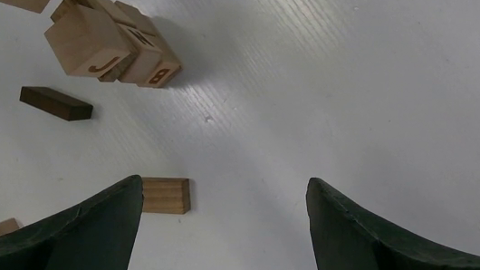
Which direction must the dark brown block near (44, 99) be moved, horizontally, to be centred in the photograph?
right
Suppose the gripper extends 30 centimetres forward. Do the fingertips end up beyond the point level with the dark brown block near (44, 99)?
Yes.
